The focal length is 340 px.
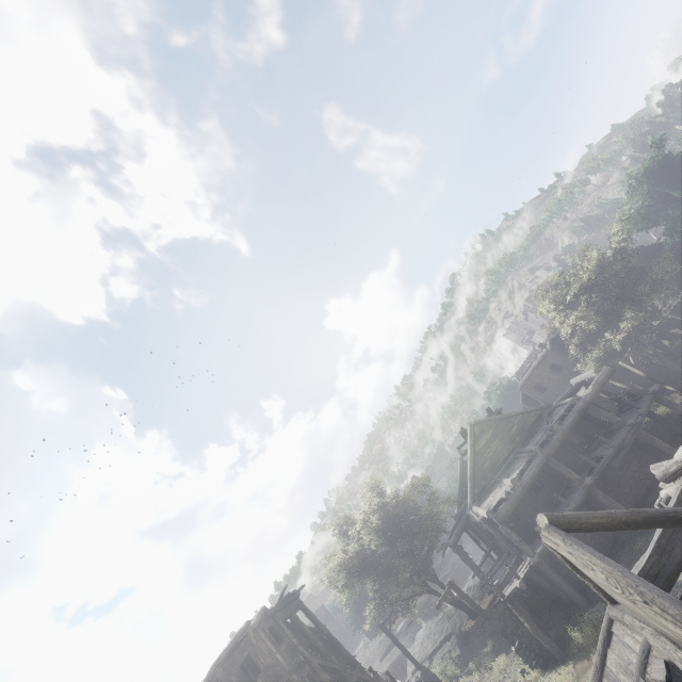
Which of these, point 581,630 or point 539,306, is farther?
point 539,306

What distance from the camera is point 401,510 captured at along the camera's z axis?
28.5 metres

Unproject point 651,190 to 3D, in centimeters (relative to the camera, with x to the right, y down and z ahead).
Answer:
(2989, -1451, 3281)

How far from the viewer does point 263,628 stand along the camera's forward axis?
17875 millimetres

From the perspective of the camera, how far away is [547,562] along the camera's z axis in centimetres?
1817

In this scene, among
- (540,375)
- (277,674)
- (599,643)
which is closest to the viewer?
(599,643)

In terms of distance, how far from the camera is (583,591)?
56.0ft

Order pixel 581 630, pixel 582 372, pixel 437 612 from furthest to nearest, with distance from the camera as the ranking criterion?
1. pixel 437 612
2. pixel 582 372
3. pixel 581 630

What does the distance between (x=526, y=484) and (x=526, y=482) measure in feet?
0.35

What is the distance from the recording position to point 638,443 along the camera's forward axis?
19891 mm

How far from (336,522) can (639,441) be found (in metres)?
25.2

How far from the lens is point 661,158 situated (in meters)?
31.6

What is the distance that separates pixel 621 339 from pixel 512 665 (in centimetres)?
2059

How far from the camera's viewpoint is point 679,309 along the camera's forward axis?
118 ft

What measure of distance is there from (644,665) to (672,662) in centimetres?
121

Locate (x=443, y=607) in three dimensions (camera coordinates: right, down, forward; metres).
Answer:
(14.76, 38.31, 48.94)

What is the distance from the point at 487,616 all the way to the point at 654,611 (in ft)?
47.4

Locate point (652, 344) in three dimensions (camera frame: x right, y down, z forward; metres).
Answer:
(27.62, 0.33, 30.22)

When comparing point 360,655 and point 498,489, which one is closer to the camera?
point 498,489

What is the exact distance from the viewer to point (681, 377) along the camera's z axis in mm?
25922

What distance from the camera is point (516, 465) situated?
65.8 ft

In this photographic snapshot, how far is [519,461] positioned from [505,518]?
3.55 metres

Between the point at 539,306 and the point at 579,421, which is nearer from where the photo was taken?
the point at 579,421
